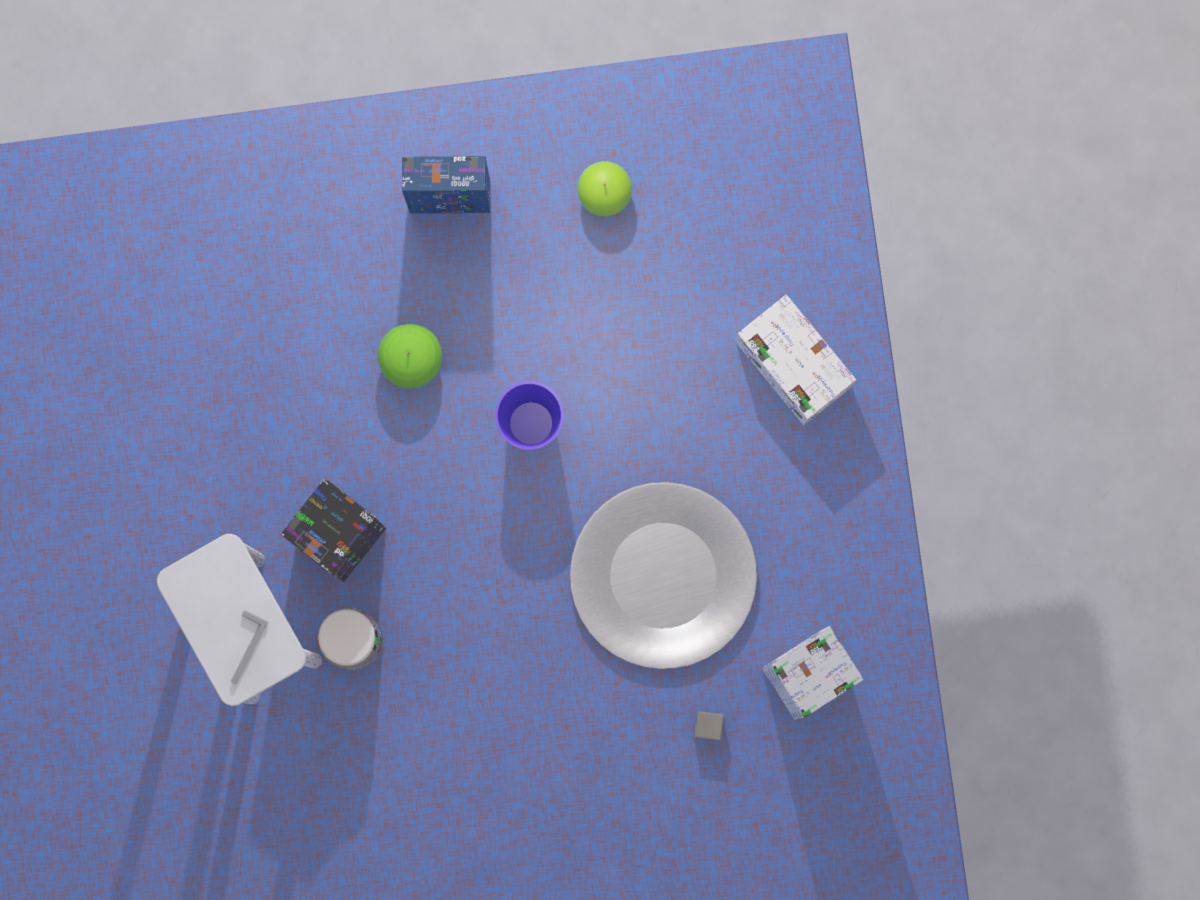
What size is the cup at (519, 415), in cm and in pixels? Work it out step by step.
Real size: about 7.6 cm
Endpoints: (495, 415), (563, 415)
Size in pixels = 563 - 495 = 68 px
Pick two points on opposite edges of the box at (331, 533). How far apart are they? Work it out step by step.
Real size: about 7.6 cm
Endpoints: (312, 558), (356, 502)
Size in pixels = sqrt((356 - 312)^2 + (558 - 502)^2) = 71 px
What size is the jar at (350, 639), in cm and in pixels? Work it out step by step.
Real size: about 7.2 cm
Endpoints: (317, 639), (382, 639)
Size in pixels = 382 - 317 = 65 px
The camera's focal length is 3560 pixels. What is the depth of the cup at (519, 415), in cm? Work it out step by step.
Distance from the camera = focal length * real size / size in pixels = 3560 * 7.6 / 68 = 397.9 cm
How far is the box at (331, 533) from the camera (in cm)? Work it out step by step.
Distance from the camera = focal length * real size / size in pixels = 3560 * 7.6 / 71 = 381.1 cm
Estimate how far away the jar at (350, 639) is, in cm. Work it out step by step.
Distance from the camera = focal length * real size / size in pixels = 3560 * 7.2 / 65 = 394.3 cm
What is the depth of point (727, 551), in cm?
401.0
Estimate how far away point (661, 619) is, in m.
4.01
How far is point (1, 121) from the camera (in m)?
4.98
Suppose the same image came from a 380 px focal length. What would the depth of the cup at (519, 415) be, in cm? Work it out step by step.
Distance from the camera = focal length * real size / size in pixels = 380 * 7.6 / 68 = 42.5 cm
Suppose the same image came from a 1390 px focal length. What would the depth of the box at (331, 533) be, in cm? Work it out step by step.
Distance from the camera = focal length * real size / size in pixels = 1390 * 7.6 / 71 = 148.8 cm
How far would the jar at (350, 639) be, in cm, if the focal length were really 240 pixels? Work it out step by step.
Distance from the camera = focal length * real size / size in pixels = 240 * 7.2 / 65 = 26.6 cm
